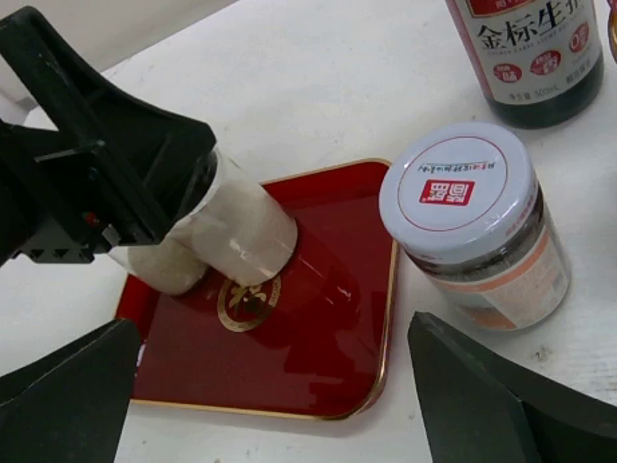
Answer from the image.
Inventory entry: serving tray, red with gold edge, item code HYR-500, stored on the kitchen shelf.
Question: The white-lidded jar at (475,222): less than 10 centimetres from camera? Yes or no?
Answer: no

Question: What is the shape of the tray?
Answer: Rectangular with rounded corners

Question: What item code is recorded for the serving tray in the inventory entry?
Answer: The recorded item code is HYR-500.

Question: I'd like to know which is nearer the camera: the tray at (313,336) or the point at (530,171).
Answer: the point at (530,171)

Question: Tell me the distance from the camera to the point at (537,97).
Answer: 28.9 centimetres

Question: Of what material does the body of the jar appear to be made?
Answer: The body of the jar appears to be made of glass.

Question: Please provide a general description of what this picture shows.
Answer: The picture shows a black mechanical gripper at a white container over a red tray with a gold edge, with a lidded jar and a labelled bottle standing nearby on a pale surface.

